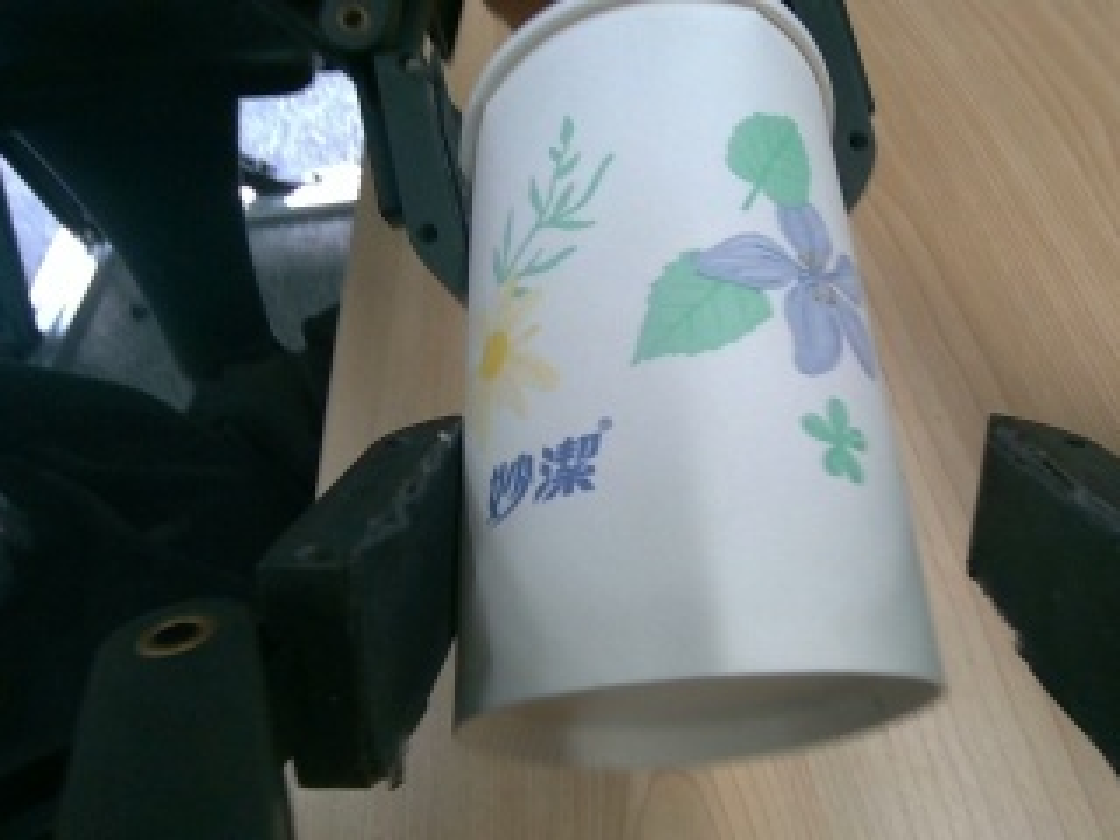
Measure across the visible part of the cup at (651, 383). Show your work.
Physical size ≈ 5.6 cm
Opposite edges: (467, 383), (883, 383)
Size in pixels = 883 − 467 = 416 px
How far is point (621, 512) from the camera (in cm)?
8.8
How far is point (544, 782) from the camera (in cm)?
19.3
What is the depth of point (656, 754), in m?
0.094
